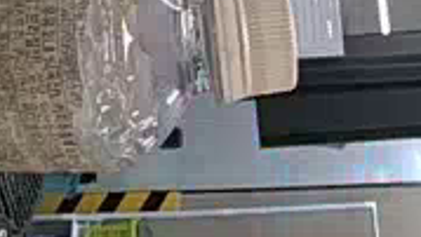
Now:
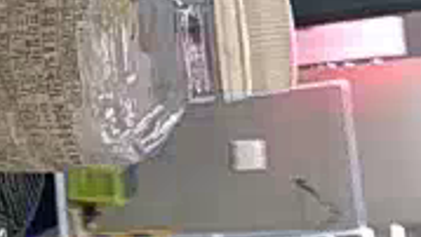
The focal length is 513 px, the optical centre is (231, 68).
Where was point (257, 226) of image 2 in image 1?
out of view
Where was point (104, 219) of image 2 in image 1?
out of view
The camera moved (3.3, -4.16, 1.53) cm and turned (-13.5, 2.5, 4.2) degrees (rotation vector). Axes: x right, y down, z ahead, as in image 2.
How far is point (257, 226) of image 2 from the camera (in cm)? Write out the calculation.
In image 1: out of view, so can't triangulate
Depth by eye: about 216.5 cm
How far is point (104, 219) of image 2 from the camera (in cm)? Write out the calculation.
In image 1: out of view, so can't triangulate
Depth by eye: about 221.7 cm
